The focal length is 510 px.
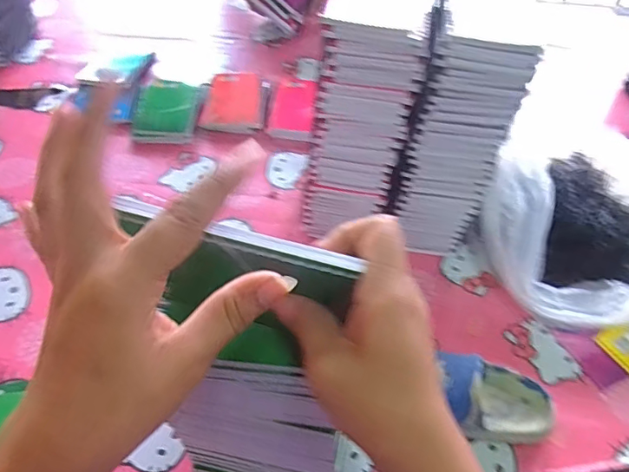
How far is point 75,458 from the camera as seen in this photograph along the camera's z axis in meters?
0.192

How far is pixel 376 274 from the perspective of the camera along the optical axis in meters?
0.229

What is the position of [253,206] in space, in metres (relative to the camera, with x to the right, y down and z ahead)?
(-0.085, -0.041, 0.711)

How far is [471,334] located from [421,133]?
241 mm

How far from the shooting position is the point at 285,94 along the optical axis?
2.809ft

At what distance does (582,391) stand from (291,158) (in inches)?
18.86

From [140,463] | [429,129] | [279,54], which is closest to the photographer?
[140,463]

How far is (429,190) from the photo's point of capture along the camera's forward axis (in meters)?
0.587

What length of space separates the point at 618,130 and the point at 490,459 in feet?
2.154

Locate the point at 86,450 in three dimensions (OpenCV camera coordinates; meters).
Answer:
(-0.088, 0.083, 0.191)

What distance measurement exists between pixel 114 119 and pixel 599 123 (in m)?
0.841

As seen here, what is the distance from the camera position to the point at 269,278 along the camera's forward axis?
0.727ft

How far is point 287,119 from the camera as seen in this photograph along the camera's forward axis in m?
0.820

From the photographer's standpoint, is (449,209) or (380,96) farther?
(449,209)

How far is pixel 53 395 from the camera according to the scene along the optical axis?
189mm

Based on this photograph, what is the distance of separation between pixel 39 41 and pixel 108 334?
0.912 m

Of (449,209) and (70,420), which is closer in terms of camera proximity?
(70,420)

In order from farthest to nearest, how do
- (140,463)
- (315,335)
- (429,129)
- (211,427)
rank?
(429,129)
(140,463)
(211,427)
(315,335)

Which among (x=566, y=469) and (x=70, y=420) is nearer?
(x=70, y=420)

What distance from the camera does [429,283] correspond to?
24.92 inches

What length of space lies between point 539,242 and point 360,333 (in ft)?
1.388

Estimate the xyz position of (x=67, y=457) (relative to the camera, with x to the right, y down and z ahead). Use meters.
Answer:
(-0.096, 0.086, 0.192)

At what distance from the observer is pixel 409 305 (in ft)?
0.750
